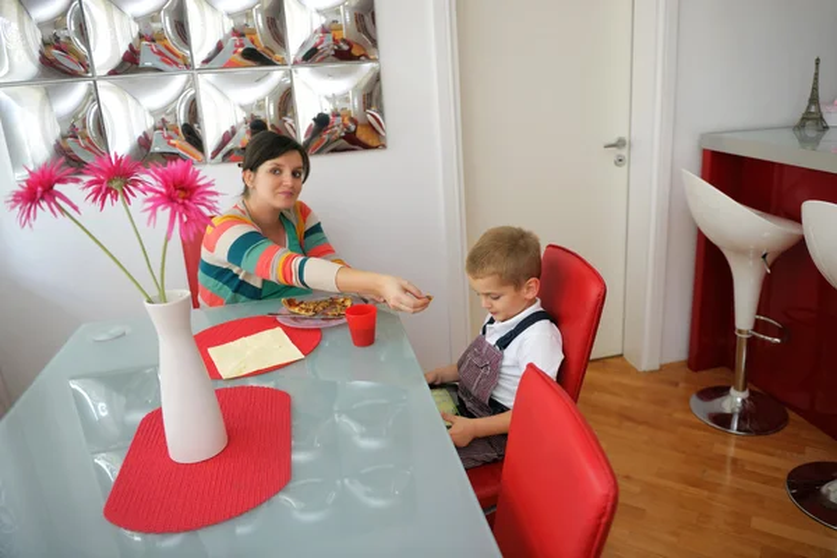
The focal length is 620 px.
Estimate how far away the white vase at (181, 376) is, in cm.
101.6
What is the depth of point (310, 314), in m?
1.646
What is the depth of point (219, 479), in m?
1.005
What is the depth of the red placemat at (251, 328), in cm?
156.3
